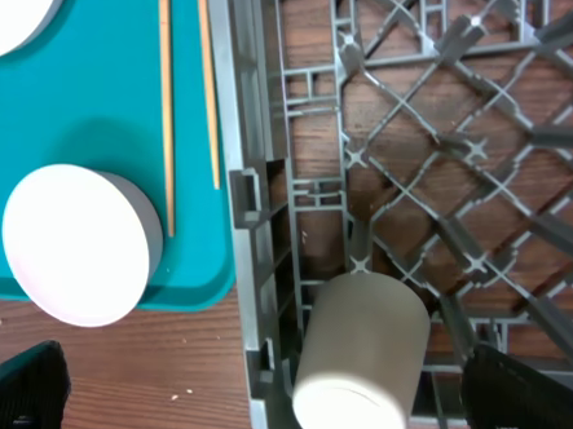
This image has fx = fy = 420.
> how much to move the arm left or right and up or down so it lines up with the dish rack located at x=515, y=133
15.2 centimeters to the right; 0.9 centimeters up
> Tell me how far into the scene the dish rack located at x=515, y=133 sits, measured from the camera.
Roughly 25.3 centimeters
